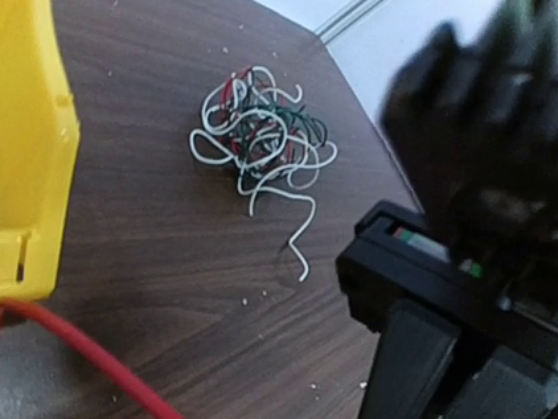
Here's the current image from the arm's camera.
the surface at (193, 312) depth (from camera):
9.8 inches
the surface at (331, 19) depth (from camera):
30.9 inches
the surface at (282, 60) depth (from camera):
22.2 inches
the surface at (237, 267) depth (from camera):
11.7 inches
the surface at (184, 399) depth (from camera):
8.3 inches
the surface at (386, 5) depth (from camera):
29.7 inches
